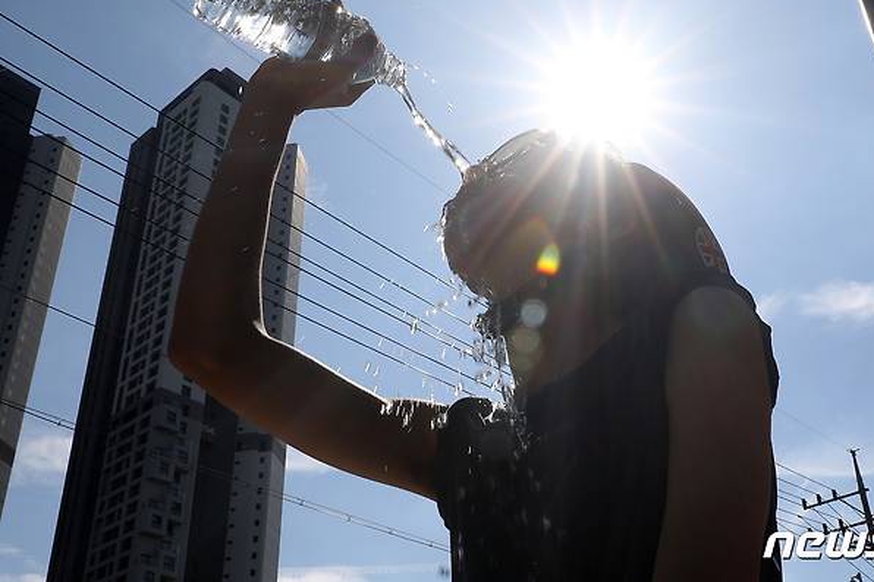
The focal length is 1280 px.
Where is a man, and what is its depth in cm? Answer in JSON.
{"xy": [575, 348], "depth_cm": 133.8}
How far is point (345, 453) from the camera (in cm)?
159.7
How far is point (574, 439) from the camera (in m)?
1.289
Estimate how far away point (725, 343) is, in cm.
116.2
